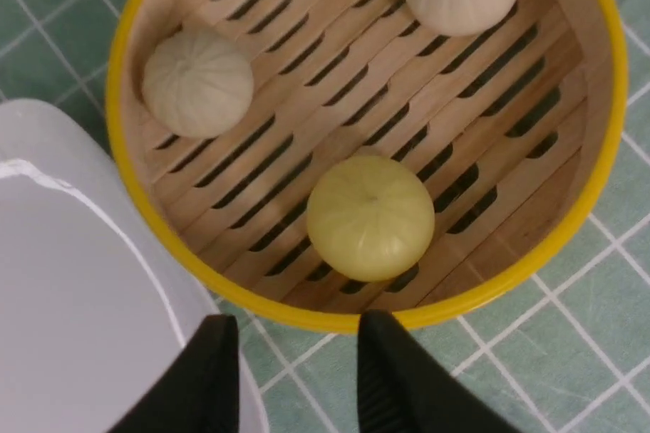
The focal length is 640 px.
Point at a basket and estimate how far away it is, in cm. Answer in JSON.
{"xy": [491, 109], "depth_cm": 31.1}
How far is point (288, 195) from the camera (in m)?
0.31
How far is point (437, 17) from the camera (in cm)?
30.5
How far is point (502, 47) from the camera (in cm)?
31.7
